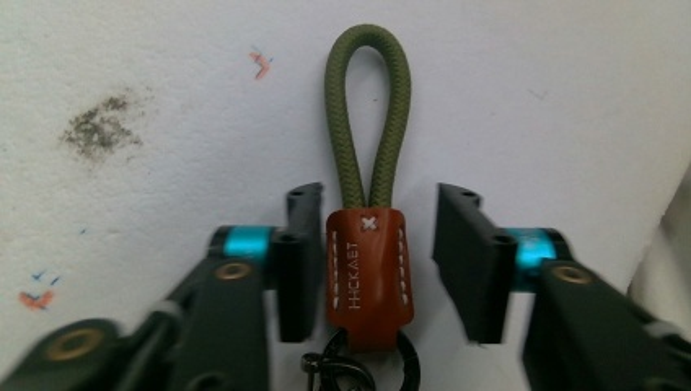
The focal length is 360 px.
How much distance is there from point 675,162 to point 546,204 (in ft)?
0.187

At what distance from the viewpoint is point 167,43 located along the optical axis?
124 mm

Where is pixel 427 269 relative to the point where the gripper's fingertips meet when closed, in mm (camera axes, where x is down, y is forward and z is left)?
(16, 1, -17)

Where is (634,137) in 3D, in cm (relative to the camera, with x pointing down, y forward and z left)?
(-2.2, 13.3, -11.0)

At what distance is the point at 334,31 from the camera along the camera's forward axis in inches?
5.18

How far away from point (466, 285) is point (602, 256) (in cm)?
7.3

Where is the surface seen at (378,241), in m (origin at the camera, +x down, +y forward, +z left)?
(0.013, 0.100, -0.009)

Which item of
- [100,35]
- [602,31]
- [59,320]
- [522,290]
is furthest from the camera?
[602,31]

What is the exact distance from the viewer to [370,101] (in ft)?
0.414

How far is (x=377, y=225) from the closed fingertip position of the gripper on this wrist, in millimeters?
12

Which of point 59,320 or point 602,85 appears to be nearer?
point 59,320

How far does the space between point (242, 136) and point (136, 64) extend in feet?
0.149

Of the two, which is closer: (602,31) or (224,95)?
(224,95)

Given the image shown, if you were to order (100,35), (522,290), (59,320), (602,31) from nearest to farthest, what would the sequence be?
(522,290), (59,320), (100,35), (602,31)

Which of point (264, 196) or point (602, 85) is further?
point (602, 85)

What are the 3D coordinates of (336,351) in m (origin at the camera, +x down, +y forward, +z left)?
(0.046, 0.104, 0.003)

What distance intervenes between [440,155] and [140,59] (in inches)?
4.32

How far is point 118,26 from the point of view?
12.4 centimetres

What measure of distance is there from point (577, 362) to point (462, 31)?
12.3 cm

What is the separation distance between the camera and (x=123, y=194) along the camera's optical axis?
0.111m

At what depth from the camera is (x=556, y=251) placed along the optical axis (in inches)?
2.95

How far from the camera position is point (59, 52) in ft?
0.394

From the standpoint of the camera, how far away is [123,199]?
110 millimetres

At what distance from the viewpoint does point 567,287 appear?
63mm

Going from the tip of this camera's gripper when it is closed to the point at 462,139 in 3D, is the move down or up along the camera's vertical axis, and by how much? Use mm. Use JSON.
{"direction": "up", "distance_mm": 28}

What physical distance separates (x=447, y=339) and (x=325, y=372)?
39 millimetres

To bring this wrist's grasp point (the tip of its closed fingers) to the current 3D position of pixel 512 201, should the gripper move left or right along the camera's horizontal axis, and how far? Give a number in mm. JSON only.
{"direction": "right", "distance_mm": 48}
